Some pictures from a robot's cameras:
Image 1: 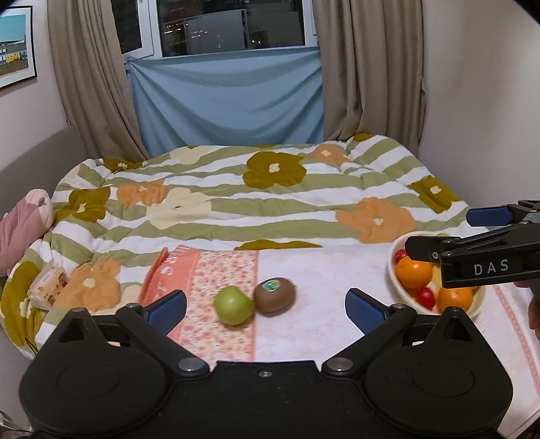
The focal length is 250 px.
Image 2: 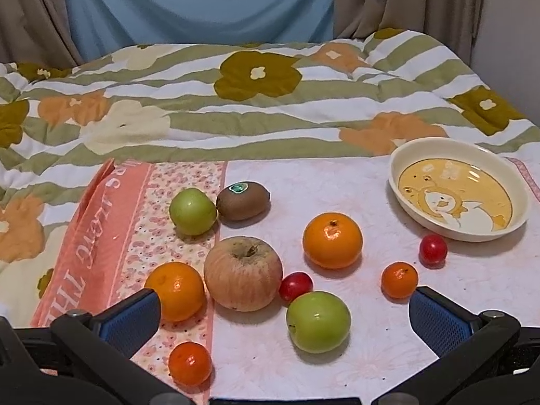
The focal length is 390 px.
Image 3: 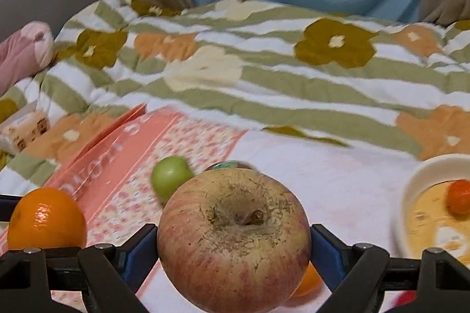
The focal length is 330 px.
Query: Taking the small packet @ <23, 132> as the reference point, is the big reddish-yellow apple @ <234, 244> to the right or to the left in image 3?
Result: right
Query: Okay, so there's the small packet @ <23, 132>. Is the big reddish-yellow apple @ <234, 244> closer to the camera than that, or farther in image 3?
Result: closer
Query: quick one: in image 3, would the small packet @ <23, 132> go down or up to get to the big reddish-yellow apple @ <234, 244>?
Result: down
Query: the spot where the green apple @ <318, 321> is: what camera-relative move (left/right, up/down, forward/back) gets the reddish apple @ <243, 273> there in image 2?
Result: 6.3 centimeters right, then 3.7 centimeters down, then 1.8 centimeters back
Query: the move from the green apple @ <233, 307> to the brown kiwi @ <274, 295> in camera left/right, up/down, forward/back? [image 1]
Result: 5.4 centimeters right, then 1.2 centimeters up, then 1.9 centimeters forward
